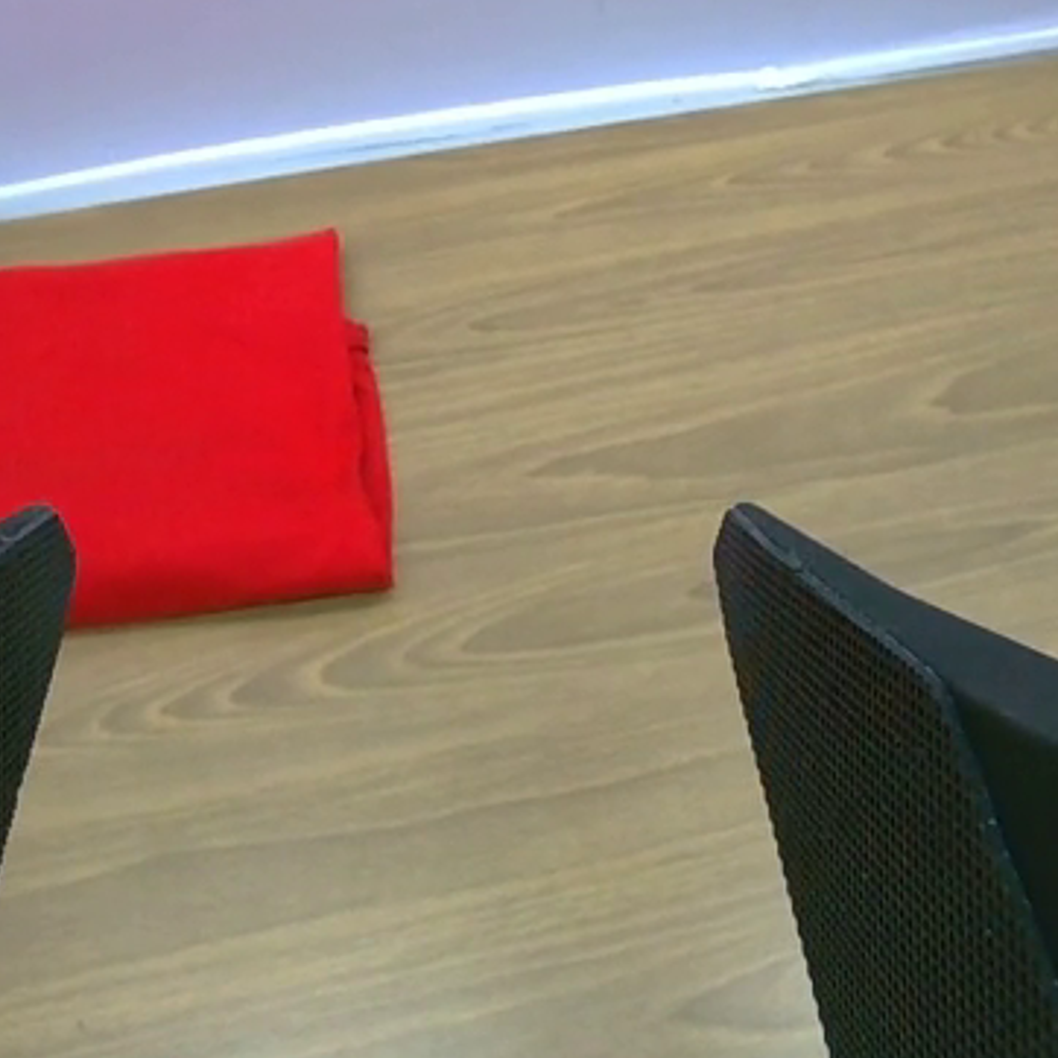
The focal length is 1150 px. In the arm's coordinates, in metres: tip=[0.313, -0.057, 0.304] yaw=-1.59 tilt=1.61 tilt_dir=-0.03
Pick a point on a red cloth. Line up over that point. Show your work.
Red cloth: at (182, 404)
Where the gripper would land: (461, 1053)
Error right in the picture: about -0.121 m
Error up in the picture: about 0.259 m
Picture right, in the arm's axes = (cos(yaw), sin(yaw)) = (cos(-1.59), sin(-1.59)) = (-0.019, -1.000)
Picture up, in the arm's axes = (-sin(yaw), cos(yaw)) = (1.000, -0.019)
Move = error right * picture right + error up * picture up = -0.121 * (-0.019, -1.000) + 0.259 * (1.000, -0.019) = (0.261, 0.116) m
Goal = tip + move = (0.313, -0.057) + (0.261, 0.116) = (0.574, 0.059) m
Distance to move = sqrt(0.261^2 + 0.116^2) = 0.286 m
Lined up before moving (within 0.02 m)? 0.286 >= 0.02, so no
